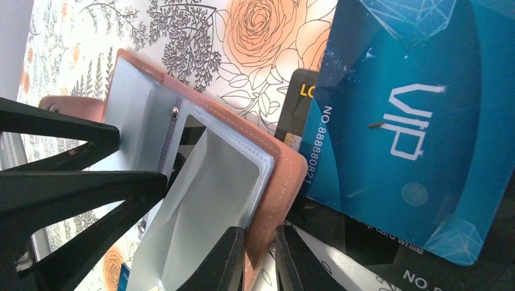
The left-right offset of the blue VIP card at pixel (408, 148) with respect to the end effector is 4.0 cm right.
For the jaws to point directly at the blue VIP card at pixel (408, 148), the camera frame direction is up.
